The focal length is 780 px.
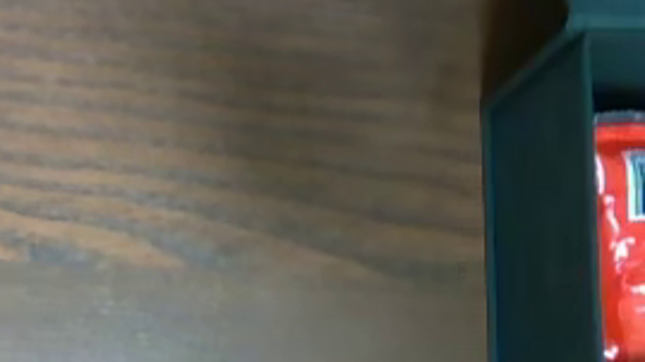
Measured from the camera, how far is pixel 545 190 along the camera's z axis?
252 millimetres

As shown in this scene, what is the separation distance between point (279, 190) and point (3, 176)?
0.342ft

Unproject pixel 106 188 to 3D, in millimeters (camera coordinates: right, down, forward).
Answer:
(-82, 3, 289)

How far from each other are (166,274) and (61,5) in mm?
112

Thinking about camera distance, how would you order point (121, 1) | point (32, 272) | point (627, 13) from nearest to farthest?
point (627, 13) < point (32, 272) < point (121, 1)

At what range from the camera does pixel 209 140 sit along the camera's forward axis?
0.298 meters

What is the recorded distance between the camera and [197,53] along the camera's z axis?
30.4 centimetres

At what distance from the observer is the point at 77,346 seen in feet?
0.908

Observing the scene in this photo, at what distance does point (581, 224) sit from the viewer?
0.226m

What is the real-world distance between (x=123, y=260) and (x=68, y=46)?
3.35 inches

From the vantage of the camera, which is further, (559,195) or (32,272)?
(32,272)

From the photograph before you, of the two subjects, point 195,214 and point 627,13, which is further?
point 195,214

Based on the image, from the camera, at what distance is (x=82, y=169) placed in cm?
29.0

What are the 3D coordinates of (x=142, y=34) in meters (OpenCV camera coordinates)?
(-0.070, -0.056, 0.303)

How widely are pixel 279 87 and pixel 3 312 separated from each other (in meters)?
0.135

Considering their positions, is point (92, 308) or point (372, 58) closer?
point (92, 308)

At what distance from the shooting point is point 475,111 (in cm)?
31.4

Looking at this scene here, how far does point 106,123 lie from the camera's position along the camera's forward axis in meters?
0.294

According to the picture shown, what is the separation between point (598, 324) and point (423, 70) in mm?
133

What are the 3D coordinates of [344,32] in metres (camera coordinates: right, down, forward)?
(0.007, -0.057, 0.313)

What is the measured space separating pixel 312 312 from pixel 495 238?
73 millimetres

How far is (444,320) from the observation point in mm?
297

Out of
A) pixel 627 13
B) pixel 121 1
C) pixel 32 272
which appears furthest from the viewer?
pixel 121 1
